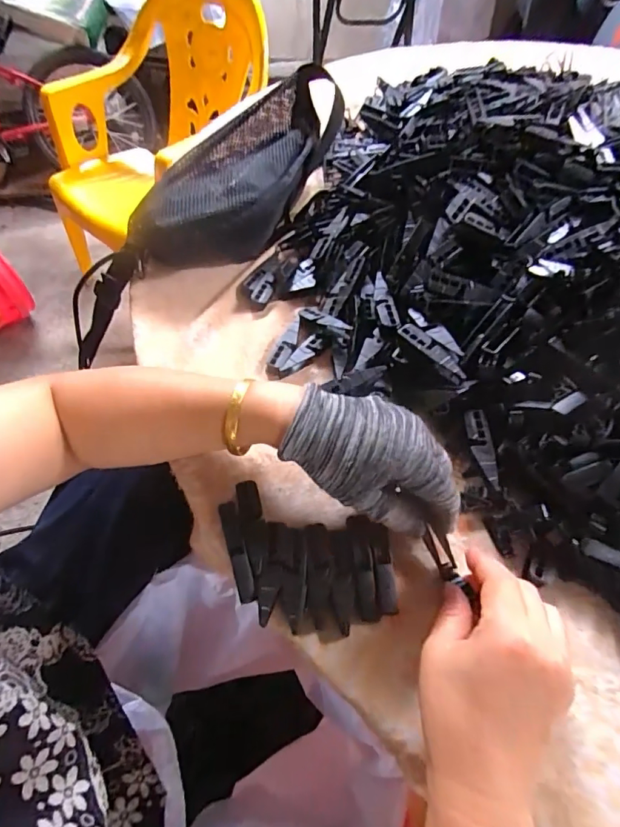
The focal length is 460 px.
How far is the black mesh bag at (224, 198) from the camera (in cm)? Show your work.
Endpoints: (74, 322), (343, 110)
Real span ≈ 36.1 cm
Span in pixels = √((343 − 74)² + (322 − 110)²) = 342 px
Depth = focal length × real span ÷ span in pixels = 460 × 36.1 ÷ 342 = 48.6 cm
